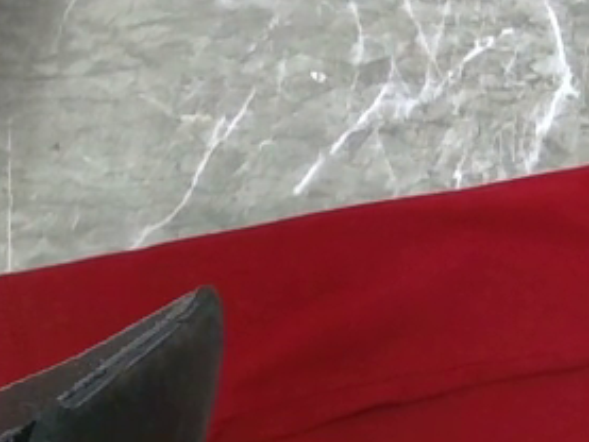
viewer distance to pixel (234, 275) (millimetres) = 372
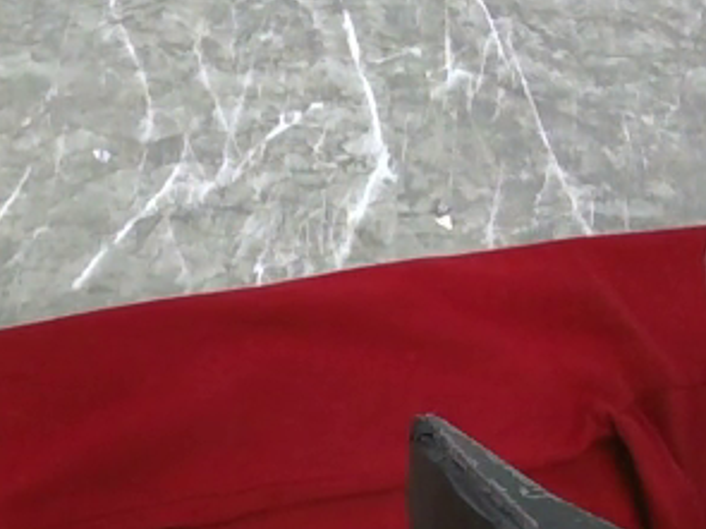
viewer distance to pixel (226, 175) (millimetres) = 437
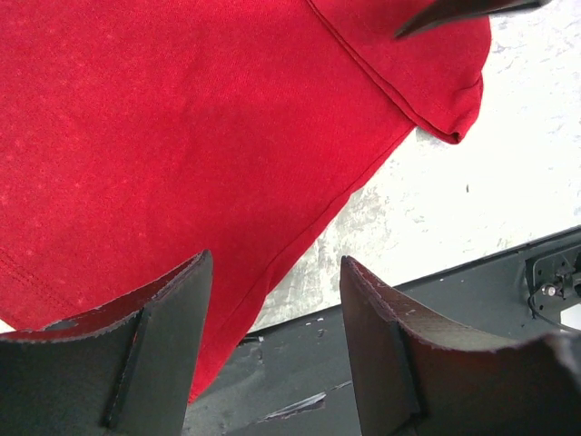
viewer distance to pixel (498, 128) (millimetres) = 353
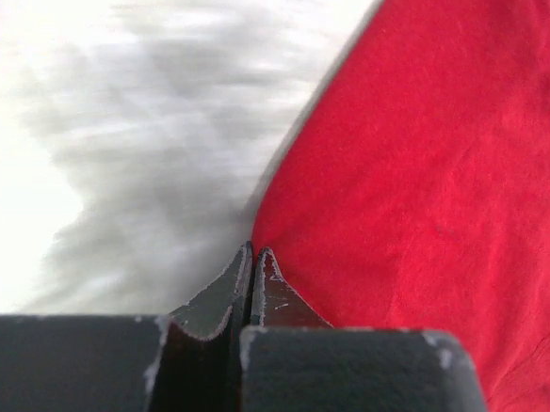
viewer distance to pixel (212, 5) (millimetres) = 135
